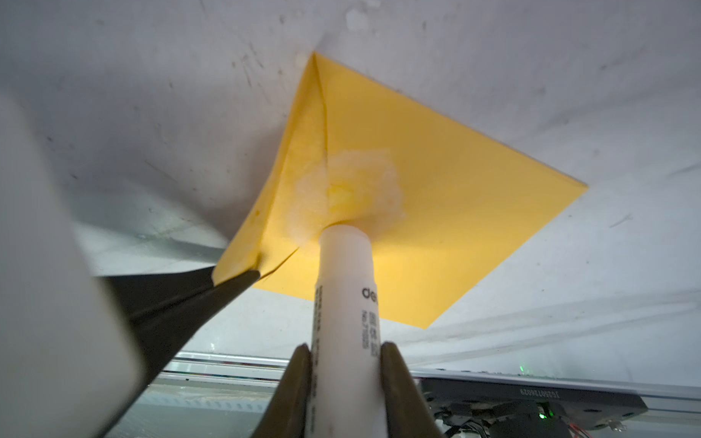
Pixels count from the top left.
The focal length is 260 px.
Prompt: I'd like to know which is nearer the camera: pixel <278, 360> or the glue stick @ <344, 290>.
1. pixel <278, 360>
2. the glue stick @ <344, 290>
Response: 2

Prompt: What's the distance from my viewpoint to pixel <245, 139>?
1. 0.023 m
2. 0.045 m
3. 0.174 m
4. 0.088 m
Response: 4

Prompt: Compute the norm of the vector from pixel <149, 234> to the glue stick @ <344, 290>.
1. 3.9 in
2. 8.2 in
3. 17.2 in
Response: 1

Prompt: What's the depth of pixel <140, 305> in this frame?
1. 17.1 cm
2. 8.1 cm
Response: 2

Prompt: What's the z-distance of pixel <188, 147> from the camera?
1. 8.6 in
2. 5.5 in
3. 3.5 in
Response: 3

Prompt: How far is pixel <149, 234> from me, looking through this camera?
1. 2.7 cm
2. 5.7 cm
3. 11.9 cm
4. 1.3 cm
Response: 3

